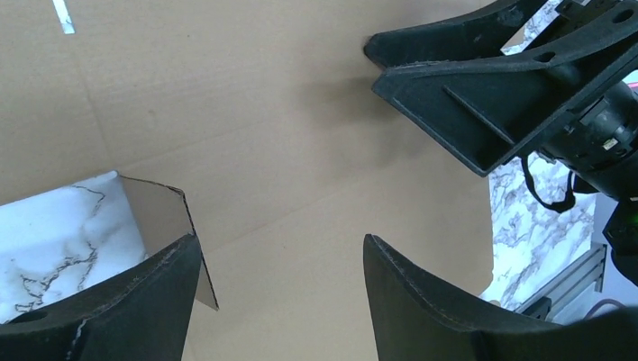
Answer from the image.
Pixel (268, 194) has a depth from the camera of 9.2 inches.
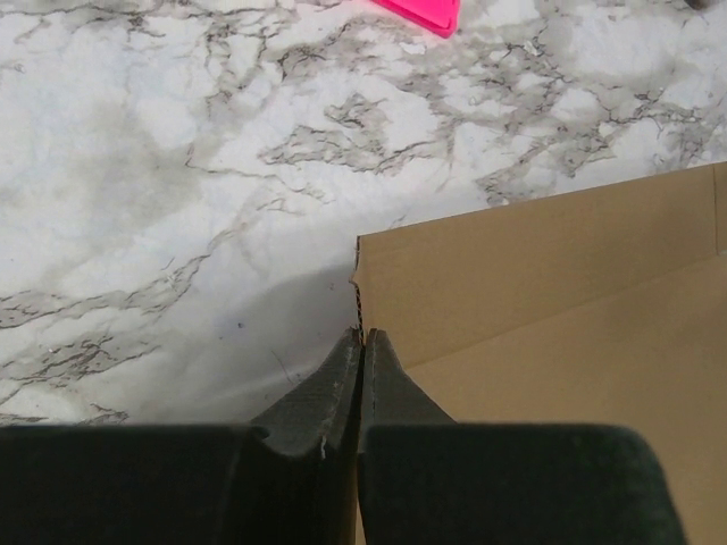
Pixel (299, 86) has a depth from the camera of 9.5 inches.
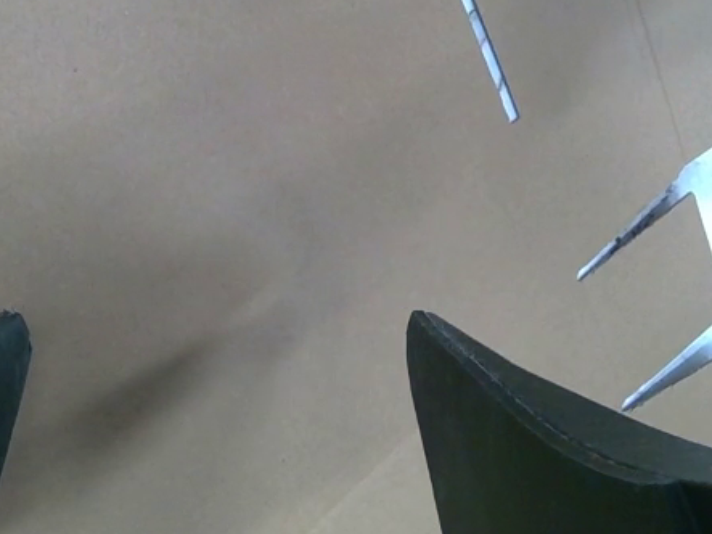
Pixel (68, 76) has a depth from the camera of 5.6 inches.
